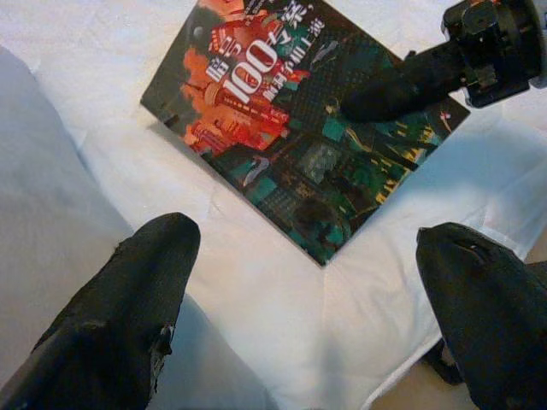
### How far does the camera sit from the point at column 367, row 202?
10.5in

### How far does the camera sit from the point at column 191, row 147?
11.8in

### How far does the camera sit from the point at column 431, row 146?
9.5in

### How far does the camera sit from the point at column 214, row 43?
10.8in

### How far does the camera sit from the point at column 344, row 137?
10.3in

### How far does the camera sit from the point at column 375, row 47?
9.5in

